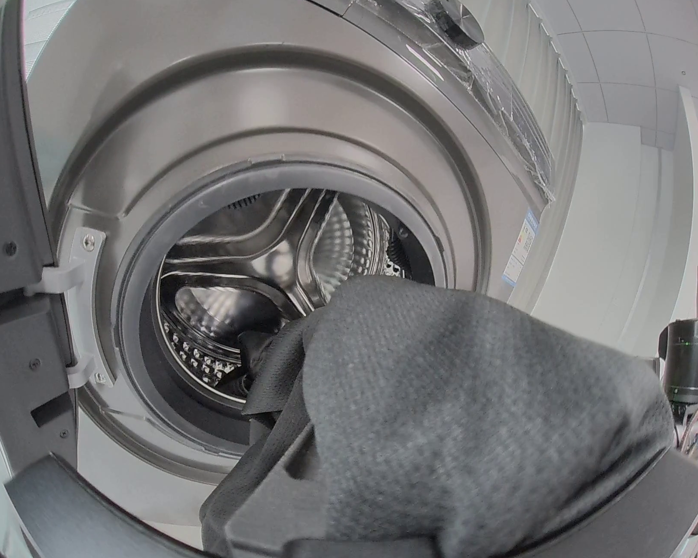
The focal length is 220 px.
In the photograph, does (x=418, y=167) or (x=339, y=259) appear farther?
(x=339, y=259)

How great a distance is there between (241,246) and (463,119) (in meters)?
0.393

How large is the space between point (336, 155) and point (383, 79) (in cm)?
6.8

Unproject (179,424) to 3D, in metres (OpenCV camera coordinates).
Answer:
(-0.162, 0.138, 0.157)

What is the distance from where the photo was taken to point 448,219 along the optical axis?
7.99 inches

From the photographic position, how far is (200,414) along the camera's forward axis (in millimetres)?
193

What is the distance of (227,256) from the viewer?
392mm

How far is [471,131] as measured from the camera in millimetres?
165

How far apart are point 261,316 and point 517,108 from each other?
0.554 m

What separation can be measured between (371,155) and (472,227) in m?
0.139

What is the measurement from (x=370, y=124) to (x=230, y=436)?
33.0cm

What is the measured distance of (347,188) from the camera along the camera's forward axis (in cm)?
14.8

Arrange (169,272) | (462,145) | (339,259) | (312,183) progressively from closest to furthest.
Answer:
1. (312,183)
2. (462,145)
3. (169,272)
4. (339,259)

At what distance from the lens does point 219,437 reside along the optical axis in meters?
0.187

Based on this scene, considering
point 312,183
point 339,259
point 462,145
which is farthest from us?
point 339,259

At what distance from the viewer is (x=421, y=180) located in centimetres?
17.6

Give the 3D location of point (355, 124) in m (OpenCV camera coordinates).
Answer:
(0.004, -0.109, 0.138)

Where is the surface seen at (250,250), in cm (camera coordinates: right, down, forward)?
(-18.7, -5.4, 40.3)

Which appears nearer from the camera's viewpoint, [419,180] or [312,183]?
[312,183]

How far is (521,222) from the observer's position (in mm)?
250

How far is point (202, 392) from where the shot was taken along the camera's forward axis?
0.220 m

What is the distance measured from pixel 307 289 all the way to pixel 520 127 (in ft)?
1.491

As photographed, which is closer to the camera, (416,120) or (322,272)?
(416,120)
